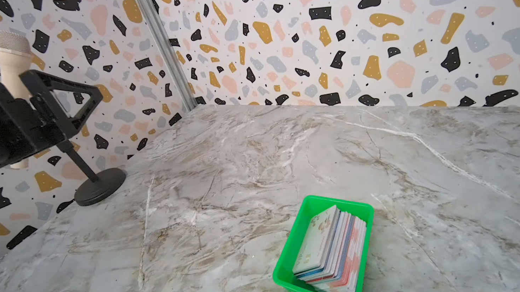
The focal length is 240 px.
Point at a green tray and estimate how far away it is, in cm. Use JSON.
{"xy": [314, 204], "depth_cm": 34.7}
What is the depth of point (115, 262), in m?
0.40
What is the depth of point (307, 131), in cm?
56.3
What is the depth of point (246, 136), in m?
0.61
